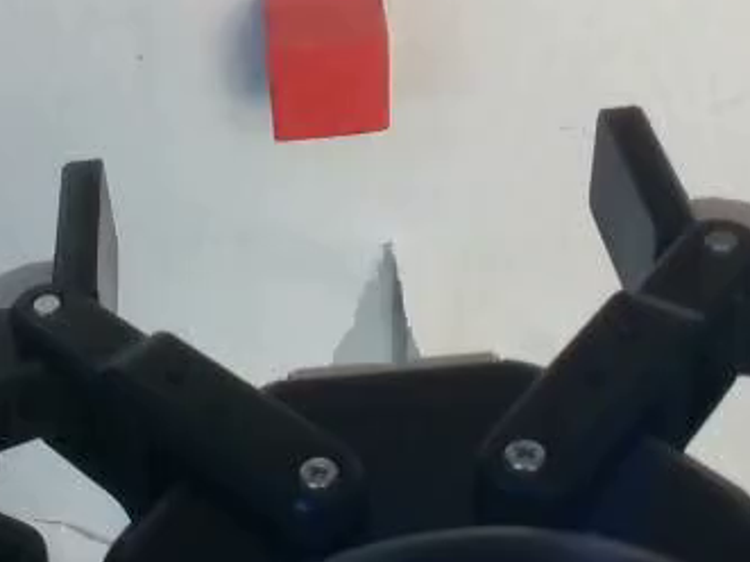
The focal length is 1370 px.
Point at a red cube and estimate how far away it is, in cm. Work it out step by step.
Pixel: (325, 53)
Opposite edges: (266, 63), (388, 51)
Apparent span = √((388 − 266)² + (63 − 51)²) = 123 px
Actual span ≈ 4.9 cm
Distance = focal length × actual span / apparent span = 1370 × 4.9 / 123 = 54.6 cm
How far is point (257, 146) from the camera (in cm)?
65.6
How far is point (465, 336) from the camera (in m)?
0.748
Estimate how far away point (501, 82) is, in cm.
62.9
